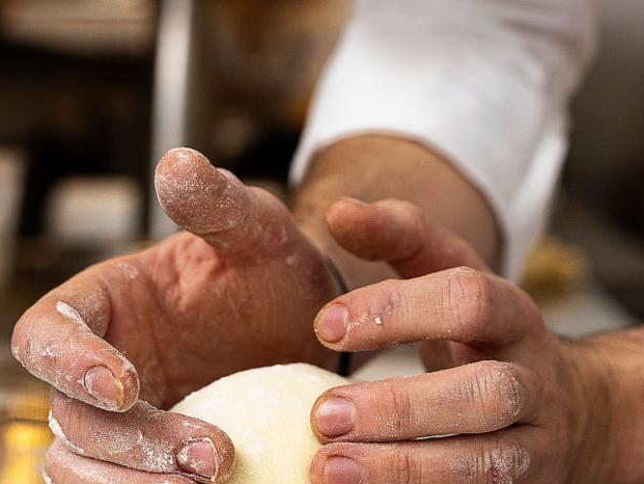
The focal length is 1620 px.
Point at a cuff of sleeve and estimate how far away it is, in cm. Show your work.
Pixel: (450, 115)
Endpoints: (336, 51), (558, 173)
Size in pixels = √((558 - 336)² + (173 - 51)²) = 253 px
True size ≈ 11.9 cm
Depth = focal length × true size / size in pixels = 1620 × 11.9 / 253 = 76.2 cm
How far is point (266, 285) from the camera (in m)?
0.56
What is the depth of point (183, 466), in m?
0.49
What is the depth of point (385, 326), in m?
0.50
